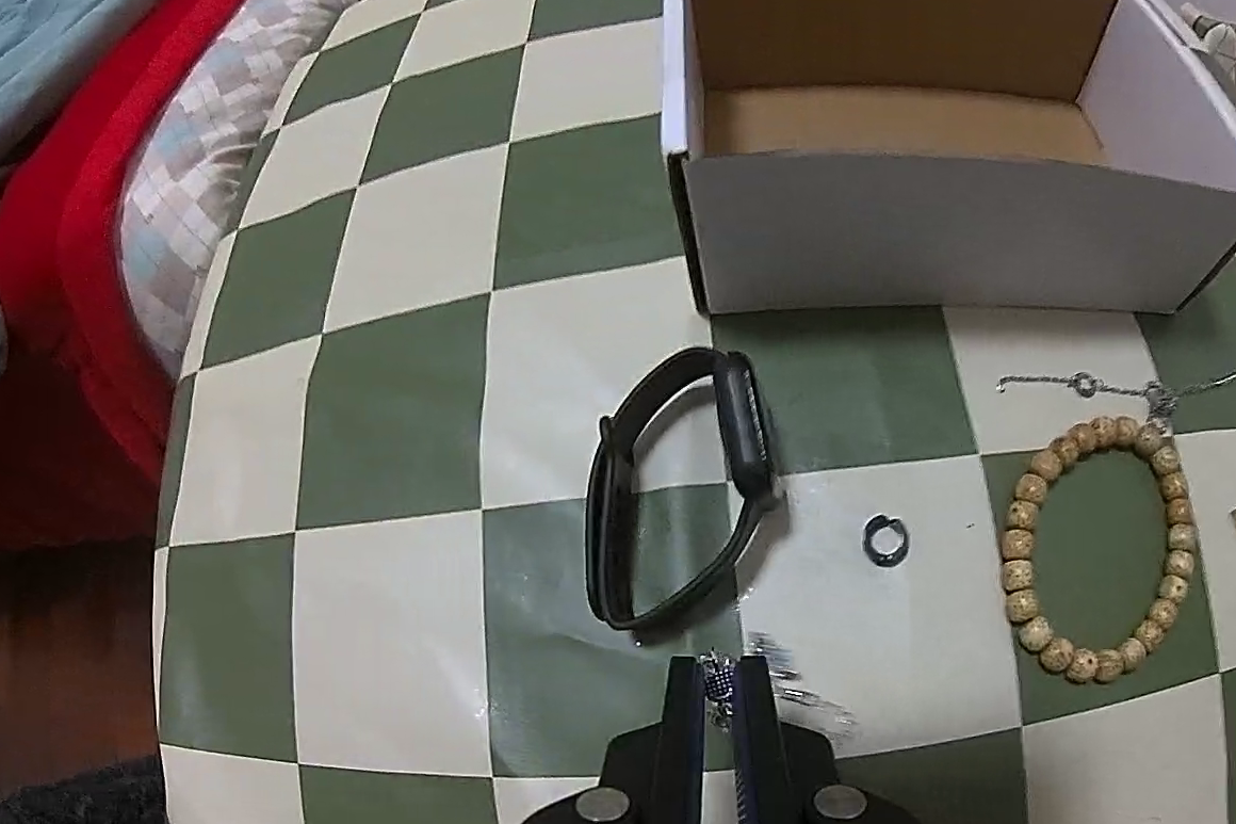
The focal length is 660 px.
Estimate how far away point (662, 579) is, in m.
0.184
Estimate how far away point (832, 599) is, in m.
0.178
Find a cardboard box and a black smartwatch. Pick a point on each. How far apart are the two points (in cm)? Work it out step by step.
Cardboard box: pixel (880, 123), depth ≈ 22.3 cm
Black smartwatch: pixel (733, 373), depth ≈ 16.2 cm
Offset across the image ≈ 13.5 cm
Depth offset = 22.3 − 16.2 = 6.1 cm
Distance = √(offset across the image² + depth offset²) = √(13.5² + 6.1²) = 14.8 cm
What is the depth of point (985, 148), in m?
0.217
